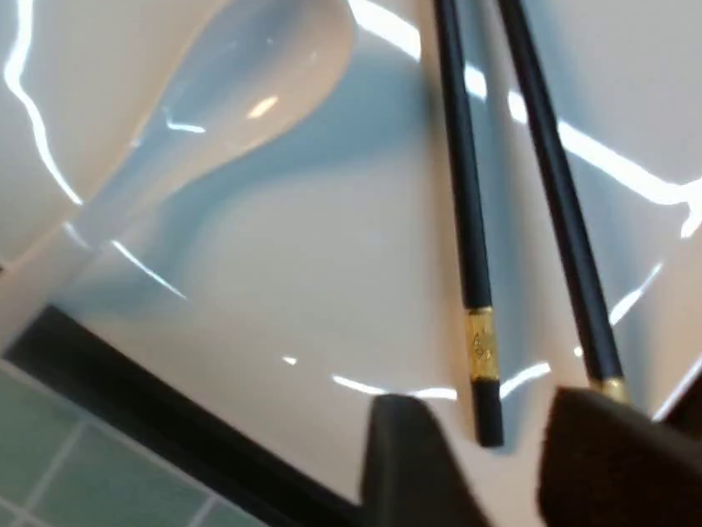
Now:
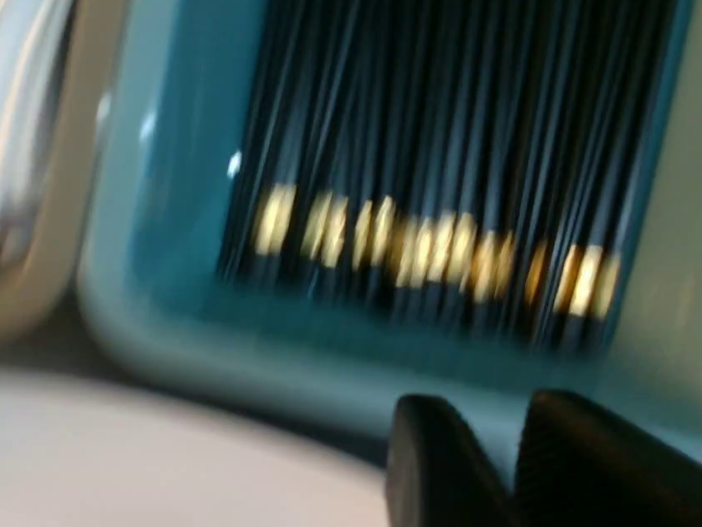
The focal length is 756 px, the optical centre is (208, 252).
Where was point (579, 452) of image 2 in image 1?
on the gripper
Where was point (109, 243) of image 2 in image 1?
out of view
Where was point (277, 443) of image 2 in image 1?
out of view
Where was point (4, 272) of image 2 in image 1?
out of view
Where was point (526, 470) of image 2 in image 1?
on the gripper
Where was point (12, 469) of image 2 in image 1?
out of view
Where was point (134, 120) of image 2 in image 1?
out of view
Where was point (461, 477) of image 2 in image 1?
on the gripper
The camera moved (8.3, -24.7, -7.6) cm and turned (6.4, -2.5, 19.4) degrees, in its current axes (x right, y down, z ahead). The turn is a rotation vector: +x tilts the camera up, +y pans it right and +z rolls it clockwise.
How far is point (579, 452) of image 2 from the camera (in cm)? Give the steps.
In image 1: it moves with the camera, so can't triangulate
Depth ≈ 9.5 cm
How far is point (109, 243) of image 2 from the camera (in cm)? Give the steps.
In image 1: out of view, so can't triangulate
Depth ≈ 21.5 cm
